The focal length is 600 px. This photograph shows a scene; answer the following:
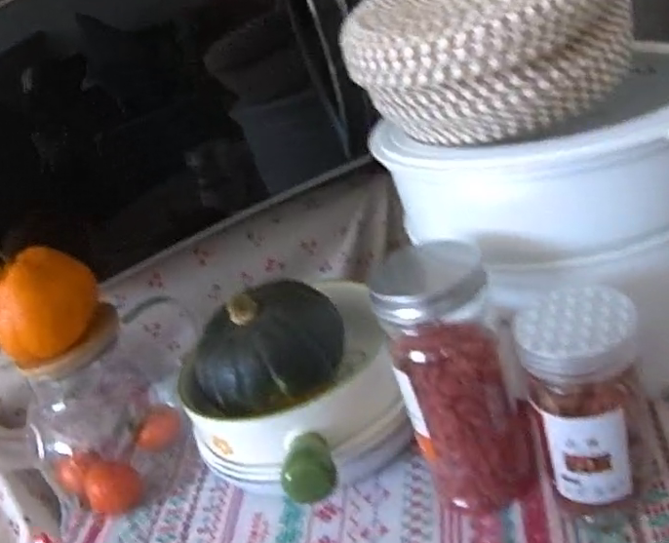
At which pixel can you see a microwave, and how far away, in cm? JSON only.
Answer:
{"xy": [124, 106], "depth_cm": 54.1}

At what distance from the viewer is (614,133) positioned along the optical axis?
1.116 ft

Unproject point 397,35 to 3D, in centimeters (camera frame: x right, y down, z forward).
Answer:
(3.0, -12.2, 35.6)

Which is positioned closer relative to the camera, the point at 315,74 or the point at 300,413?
the point at 300,413

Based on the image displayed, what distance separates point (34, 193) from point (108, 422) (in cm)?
18.7

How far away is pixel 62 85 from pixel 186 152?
11.7 centimetres

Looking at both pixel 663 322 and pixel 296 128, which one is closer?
pixel 663 322

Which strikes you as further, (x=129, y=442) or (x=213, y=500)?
(x=129, y=442)

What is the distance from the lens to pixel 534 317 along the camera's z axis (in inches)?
13.13

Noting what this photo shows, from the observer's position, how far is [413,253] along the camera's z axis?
0.367m

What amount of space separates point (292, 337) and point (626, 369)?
8.26 inches

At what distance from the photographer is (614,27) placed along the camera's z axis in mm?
358

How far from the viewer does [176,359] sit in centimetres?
53.7

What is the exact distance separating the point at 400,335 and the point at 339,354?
11.5 cm

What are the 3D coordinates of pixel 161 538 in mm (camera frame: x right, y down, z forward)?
(-121, 177, 456)

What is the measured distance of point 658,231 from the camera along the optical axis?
36.1 cm

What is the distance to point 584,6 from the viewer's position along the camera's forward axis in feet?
1.074

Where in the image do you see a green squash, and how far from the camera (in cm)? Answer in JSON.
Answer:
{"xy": [280, 379], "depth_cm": 43.4}

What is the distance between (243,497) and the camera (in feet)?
1.545
